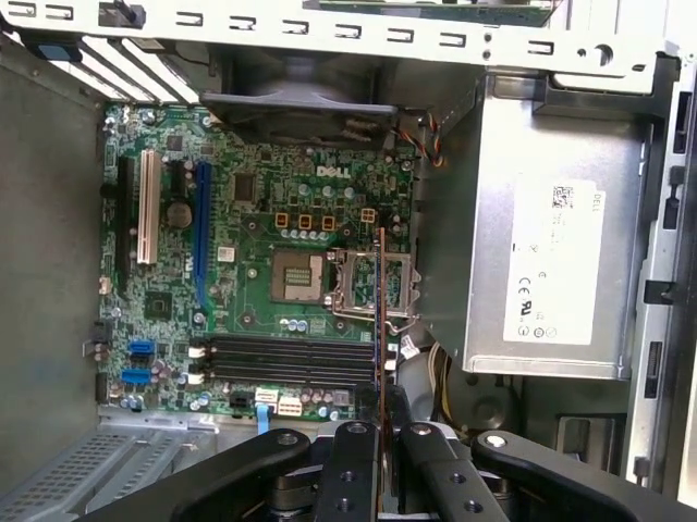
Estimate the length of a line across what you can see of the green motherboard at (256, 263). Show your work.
Physical span ≈ 24.5 cm
Edges: (101, 256), (410, 270)
Span in pixels = sqrt((410 - 101)^2 + (270 - 256)^2) = 309 px
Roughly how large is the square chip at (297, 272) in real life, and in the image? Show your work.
Physical span ≈ 4.1 cm
Edges: (297, 250), (297, 301)
Span in pixels = 301 - 250 = 51 px
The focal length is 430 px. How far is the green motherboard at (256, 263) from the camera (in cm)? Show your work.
Depth = focal length * physical span / span in pixels = 430 * 24.5 / 309 = 34.1 cm
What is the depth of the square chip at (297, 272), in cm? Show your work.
Depth = focal length * physical span / span in pixels = 430 * 4.1 / 51 = 34.6 cm
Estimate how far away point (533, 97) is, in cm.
19.6
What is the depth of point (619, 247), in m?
0.202
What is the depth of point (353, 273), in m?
0.343
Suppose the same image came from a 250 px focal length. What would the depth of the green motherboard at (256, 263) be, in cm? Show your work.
Depth = focal length * physical span / span in pixels = 250 * 24.5 / 309 = 19.8 cm
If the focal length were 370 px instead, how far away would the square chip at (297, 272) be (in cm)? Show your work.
Depth = focal length * physical span / span in pixels = 370 * 4.1 / 51 = 29.7 cm
